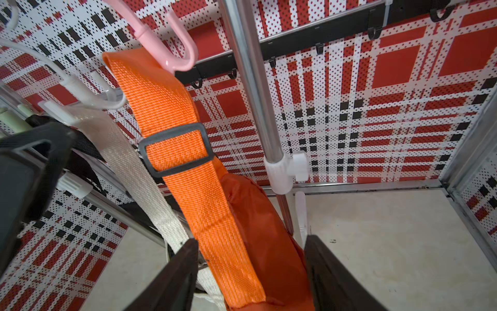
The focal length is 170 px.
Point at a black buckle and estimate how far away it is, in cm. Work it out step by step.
Location: (175, 132)
Edge pixels: (144, 161), (208, 139)
Apparent size = √((208 − 144)² + (161 − 139)²) = 68 px
Real size ≈ 4.9 cm
Distance = focal length × real size / apparent size = 170 × 4.9 / 68 = 12.3 cm
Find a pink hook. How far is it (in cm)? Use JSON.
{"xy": [173, 64], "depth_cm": 14.4}
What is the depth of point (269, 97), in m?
0.141
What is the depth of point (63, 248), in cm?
60.6
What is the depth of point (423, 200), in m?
0.482
